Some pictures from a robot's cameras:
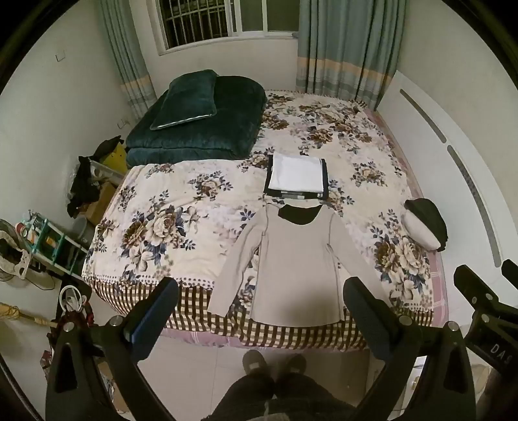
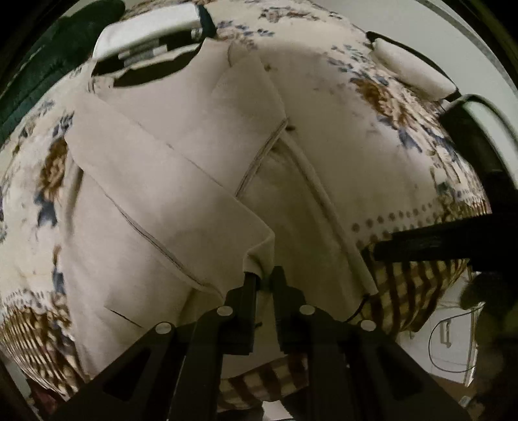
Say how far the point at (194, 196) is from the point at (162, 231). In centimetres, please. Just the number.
3.9
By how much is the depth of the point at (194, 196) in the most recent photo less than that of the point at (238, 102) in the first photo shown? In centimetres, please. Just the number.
90.8
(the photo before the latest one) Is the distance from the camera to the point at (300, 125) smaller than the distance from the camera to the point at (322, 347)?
No
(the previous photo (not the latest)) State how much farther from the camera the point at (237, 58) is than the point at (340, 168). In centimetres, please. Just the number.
37.6
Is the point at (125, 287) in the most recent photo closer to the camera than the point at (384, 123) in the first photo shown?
Yes
